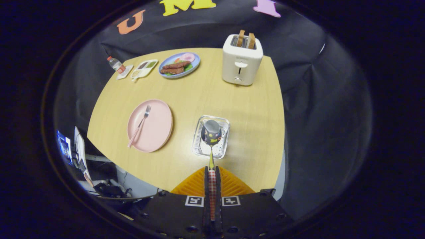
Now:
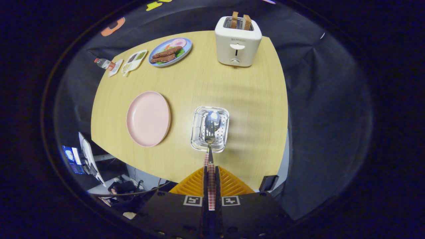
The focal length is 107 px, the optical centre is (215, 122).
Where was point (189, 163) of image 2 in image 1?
[184, 173]
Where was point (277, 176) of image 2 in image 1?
[274, 189]
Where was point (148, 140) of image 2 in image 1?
[146, 146]
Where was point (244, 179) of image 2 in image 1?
hidden
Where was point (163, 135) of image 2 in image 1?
[163, 143]
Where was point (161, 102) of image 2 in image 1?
[165, 110]
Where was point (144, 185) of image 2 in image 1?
[133, 193]
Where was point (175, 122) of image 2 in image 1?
[176, 132]
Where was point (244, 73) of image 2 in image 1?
[245, 92]
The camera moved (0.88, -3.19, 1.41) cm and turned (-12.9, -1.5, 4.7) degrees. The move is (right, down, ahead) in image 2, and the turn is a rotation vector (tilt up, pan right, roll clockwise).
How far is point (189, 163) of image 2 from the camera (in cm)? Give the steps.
In image 1: (184, 173)
Lens distortion: too large to triangulate
Estimated depth: about 32.5 cm
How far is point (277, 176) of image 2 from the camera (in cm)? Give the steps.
In image 1: (274, 189)
Lens distortion: too large to triangulate
Estimated depth: about 27.8 cm
